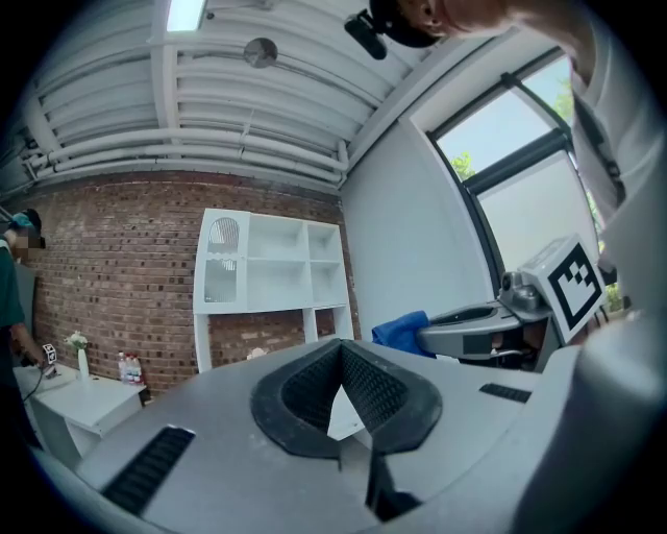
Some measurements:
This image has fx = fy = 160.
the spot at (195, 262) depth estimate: 93 centimeters
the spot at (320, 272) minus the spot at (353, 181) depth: -29 centimeters
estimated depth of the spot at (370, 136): 124 centimeters
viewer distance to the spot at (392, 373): 6 centimeters
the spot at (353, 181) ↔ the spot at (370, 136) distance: 52 centimeters
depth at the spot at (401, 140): 109 centimeters
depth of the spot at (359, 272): 153 centimeters
